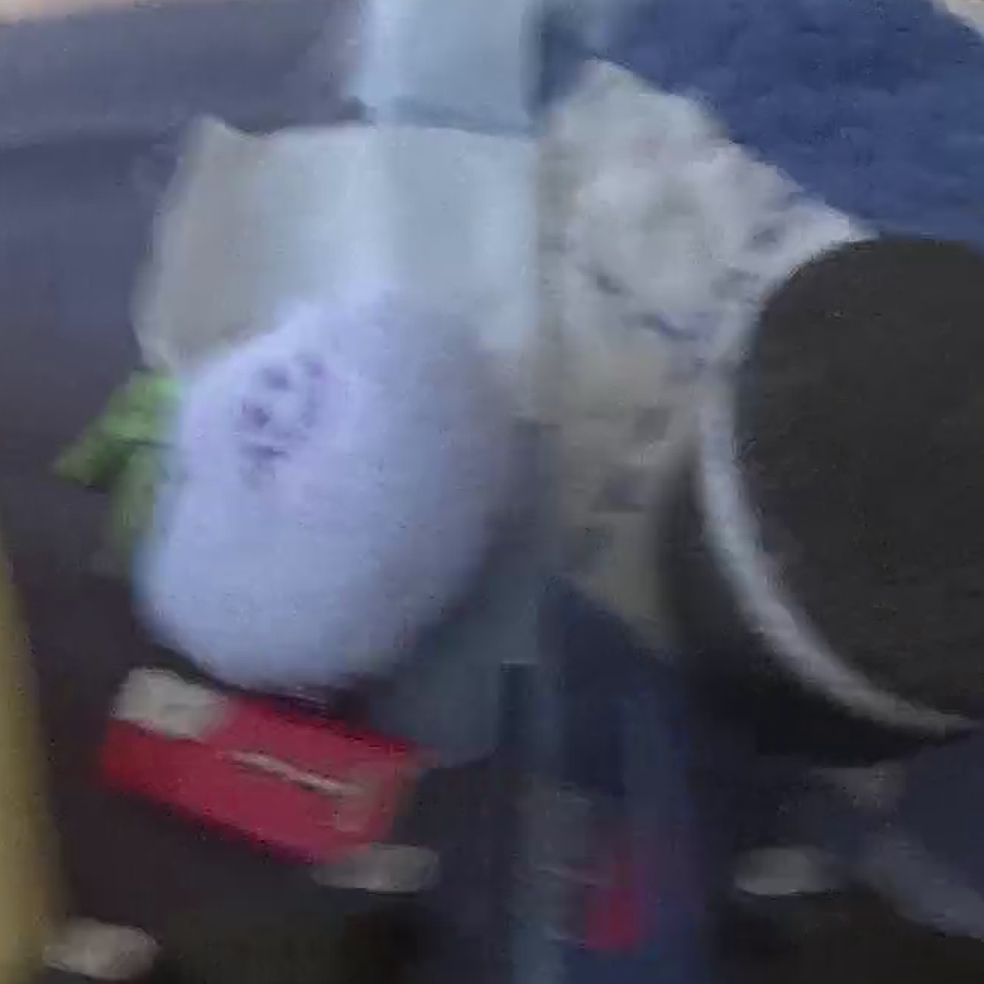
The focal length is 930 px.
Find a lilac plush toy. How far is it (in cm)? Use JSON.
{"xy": [333, 491], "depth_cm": 10.8}
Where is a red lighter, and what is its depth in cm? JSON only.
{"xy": [261, 773], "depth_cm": 10.8}
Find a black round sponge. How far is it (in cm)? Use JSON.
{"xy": [939, 506], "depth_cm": 9.6}
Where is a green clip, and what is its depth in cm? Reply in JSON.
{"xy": [120, 435], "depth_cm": 13.6}
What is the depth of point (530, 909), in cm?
11.1
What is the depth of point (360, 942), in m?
0.074
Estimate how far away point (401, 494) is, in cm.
10.9
